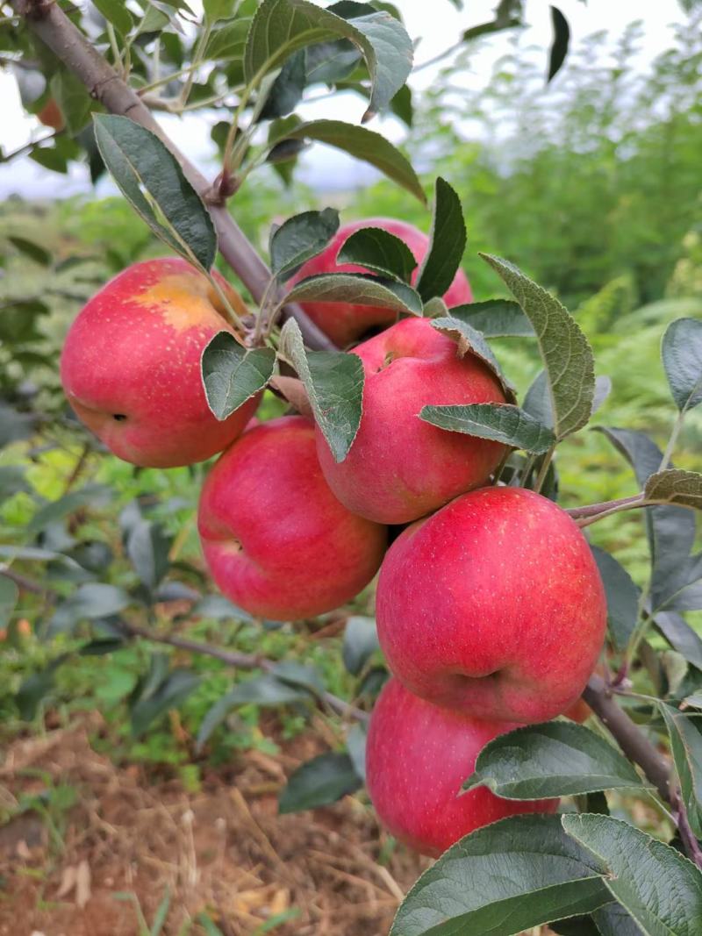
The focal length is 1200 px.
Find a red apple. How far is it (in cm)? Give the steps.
Pixel: (492, 608)
Opposite edges: (440, 510), (552, 716)
Apparent span = sqrt((552 - 440)^2 + (716 - 510)^2) = 234 px
Physical span: about 7.6 cm
Distance = focal length * physical span / apparent span = 1200 * 7.6 / 234 = 39.0 cm
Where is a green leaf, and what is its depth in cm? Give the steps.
Pixel: (556, 349)
Opposite edges: (498, 257), (586, 422)
Apparent span = sqrt((586 - 498)^2 + (422 - 257)^2) = 187 px
Physical span: about 6.0 cm
Distance = focal length * physical span / apparent span = 1200 * 6.0 / 187 = 38.5 cm
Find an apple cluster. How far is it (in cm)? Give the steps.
Pixel: (333, 523)
Opposite edges: (136, 266), (552, 809)
Apparent span = sqrt((552 - 136)^2 + (809 - 266)^2) = 684 px
Physical span: about 24.9 cm
Distance = focal length * physical span / apparent span = 1200 * 24.9 / 684 = 43.7 cm
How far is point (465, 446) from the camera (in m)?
0.39
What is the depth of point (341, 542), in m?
0.45
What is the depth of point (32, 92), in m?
0.63
